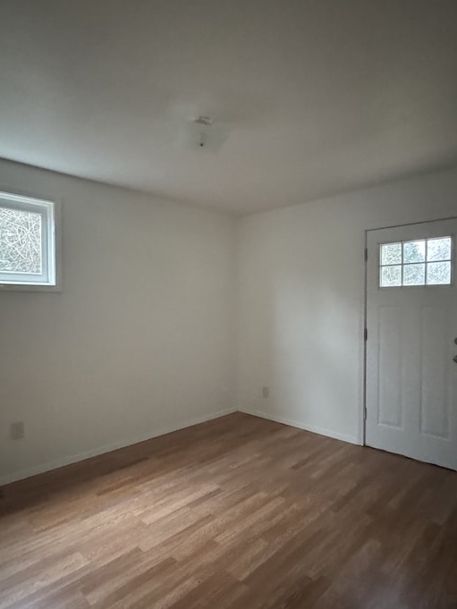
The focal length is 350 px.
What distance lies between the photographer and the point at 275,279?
13.3 feet

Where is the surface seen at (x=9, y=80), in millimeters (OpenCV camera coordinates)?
(-1057, -1075, 1708)

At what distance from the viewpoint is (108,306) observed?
10.7ft

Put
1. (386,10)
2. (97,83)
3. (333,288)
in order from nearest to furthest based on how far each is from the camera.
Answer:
(386,10) < (97,83) < (333,288)

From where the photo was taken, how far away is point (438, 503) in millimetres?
2369

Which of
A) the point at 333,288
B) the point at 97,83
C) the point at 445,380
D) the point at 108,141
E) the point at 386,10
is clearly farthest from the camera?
the point at 333,288

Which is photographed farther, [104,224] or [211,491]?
[104,224]

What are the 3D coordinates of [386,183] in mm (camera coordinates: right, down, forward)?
(1420, -1081, 3201)

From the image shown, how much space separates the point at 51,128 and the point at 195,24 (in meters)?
1.25

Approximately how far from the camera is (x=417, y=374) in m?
3.03

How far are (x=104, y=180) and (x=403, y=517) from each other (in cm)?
342

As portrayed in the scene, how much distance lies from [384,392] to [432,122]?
86.2 inches

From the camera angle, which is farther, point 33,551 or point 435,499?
point 435,499

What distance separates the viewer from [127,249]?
3.38 metres

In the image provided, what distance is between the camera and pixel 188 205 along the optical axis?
3.89 meters

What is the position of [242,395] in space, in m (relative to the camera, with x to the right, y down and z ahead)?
(0.18, 1.16, 4.43)

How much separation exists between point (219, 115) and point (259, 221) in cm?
221

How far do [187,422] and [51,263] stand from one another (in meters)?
2.18

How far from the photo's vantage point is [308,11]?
4.36 ft

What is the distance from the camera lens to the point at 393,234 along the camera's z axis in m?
3.16

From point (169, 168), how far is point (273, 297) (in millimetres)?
1882

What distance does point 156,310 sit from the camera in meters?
3.61

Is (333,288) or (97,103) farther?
(333,288)
